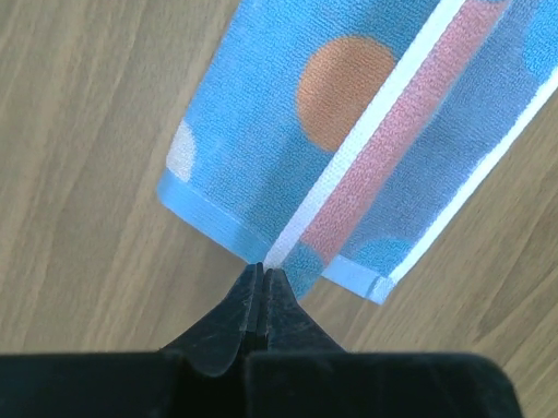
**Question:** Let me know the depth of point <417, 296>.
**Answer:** 22.1cm

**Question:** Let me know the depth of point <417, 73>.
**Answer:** 15.3cm

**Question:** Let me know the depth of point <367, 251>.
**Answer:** 20.8cm

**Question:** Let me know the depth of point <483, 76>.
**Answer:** 17.8cm

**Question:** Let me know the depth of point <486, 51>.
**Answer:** 17.4cm

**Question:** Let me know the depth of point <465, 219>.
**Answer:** 20.6cm

